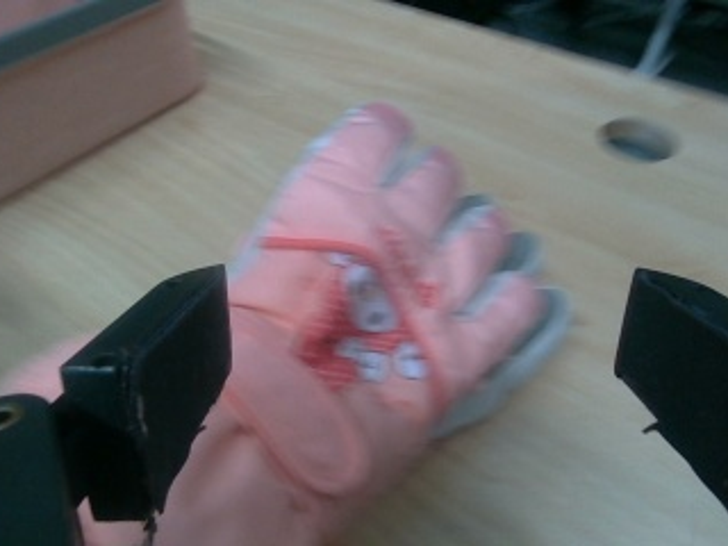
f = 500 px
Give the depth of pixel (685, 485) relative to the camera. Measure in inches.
Estimated at 7 in.
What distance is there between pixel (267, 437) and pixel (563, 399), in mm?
My estimate is 136 mm.
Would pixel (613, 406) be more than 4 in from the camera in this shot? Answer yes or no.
Yes.
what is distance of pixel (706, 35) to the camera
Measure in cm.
162 cm or so.
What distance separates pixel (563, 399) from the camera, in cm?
21 cm from the camera.
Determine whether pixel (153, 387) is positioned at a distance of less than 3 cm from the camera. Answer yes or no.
No.
